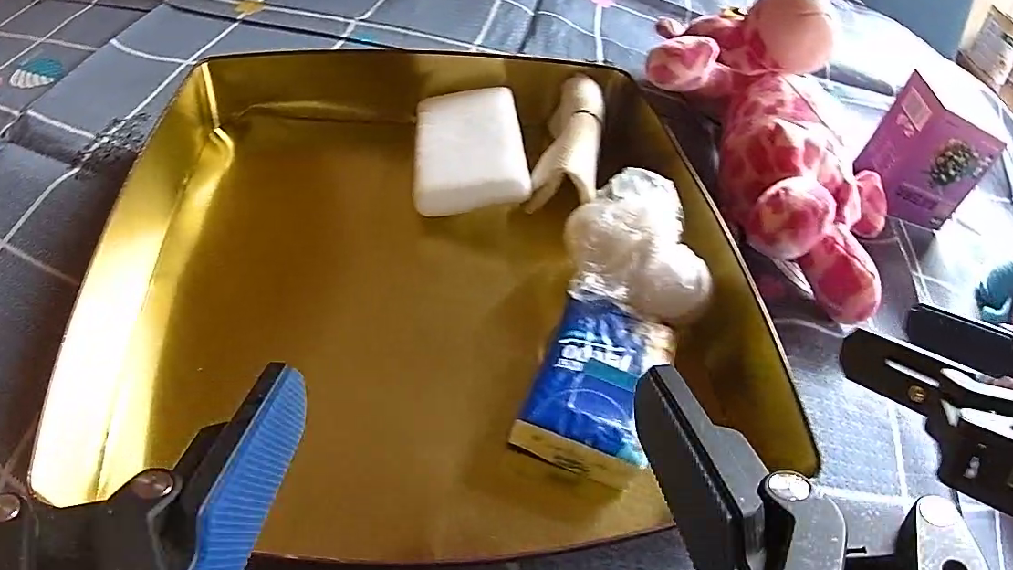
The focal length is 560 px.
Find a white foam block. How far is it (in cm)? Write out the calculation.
Location: (470, 162)
Opposite edges: (414, 160), (522, 141)
Apparent span = √((522 − 414)² + (160 − 141)²) = 110 px
True span ≈ 5.8 cm
Distance from the camera = focal length × true span / apparent span = 560 × 5.8 / 110 = 29.5 cm
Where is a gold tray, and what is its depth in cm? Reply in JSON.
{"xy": [267, 231], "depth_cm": 28.1}
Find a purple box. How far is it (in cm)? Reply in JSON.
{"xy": [926, 153], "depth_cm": 33.3}
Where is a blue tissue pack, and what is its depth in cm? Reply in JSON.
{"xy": [576, 421], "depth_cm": 19.6}
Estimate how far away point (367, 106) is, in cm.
34.8
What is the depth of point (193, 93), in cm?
30.0
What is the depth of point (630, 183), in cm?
26.5
